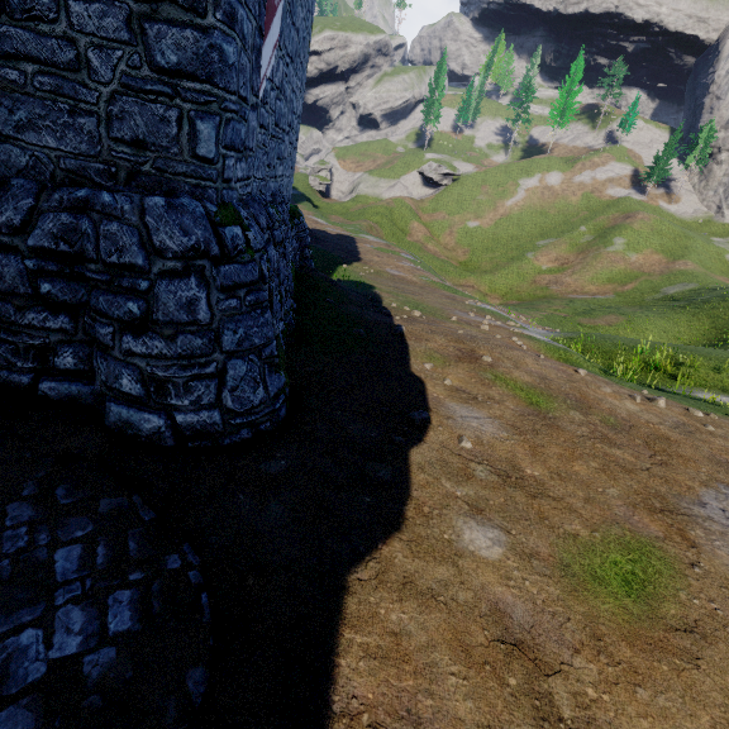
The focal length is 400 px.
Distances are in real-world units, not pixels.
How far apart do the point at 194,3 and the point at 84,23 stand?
4.04 ft

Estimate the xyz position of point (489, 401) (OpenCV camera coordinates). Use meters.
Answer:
(2.39, 0.70, 7.89)

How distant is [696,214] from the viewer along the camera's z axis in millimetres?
64570

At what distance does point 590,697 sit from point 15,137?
26.8ft

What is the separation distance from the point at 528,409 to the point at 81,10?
865cm

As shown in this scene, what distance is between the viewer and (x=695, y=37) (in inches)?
2881

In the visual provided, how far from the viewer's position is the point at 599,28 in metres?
77.8

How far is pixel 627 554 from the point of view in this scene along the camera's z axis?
5053mm

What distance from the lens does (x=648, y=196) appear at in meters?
66.3

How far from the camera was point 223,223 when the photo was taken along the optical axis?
500 centimetres

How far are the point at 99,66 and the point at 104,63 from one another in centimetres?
7

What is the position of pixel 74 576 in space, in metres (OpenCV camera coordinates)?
(-2.41, 1.75, 3.34)

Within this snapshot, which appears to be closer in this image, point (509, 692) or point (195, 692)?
point (195, 692)

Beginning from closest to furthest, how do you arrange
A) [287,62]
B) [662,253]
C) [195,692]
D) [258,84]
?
[195,692]
[258,84]
[287,62]
[662,253]

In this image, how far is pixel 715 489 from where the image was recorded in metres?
6.77

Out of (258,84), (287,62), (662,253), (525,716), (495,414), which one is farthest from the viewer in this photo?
(662,253)

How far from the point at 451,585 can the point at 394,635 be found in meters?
0.84

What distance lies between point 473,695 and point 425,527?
161 cm

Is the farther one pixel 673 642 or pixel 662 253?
pixel 662 253

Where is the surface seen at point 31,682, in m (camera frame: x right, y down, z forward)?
(-2.21, 2.10, 2.68)

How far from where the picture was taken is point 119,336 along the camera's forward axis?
15.4 ft

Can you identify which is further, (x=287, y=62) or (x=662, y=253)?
(x=662, y=253)

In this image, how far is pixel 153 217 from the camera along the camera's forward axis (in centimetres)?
450
